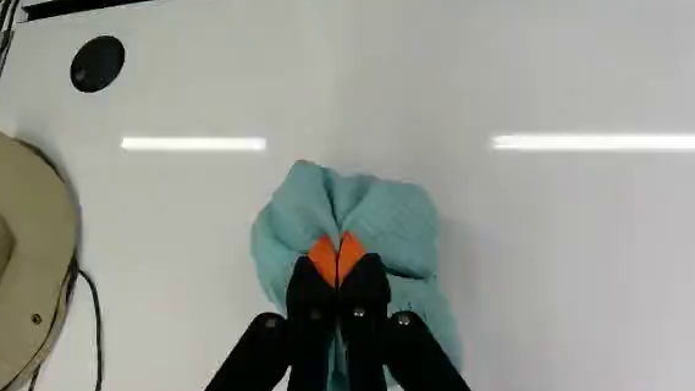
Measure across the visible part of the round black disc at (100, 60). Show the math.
Actual size ≈ 8.8 cm
Endpoints: (75, 86), (119, 42)
Size in the image = sqrt((119 - 75)^2 + (86 - 42)^2) = 62 px
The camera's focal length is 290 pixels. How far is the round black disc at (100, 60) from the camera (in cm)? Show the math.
Depth = focal length * actual size / size in the image = 290 * 8.8 / 62 = 41.2 cm
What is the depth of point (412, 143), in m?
0.32
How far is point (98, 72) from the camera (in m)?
0.41
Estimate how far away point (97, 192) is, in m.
0.37
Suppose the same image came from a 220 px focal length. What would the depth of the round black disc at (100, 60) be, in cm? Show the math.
Depth = focal length * actual size / size in the image = 220 * 8.8 / 62 = 31.2 cm
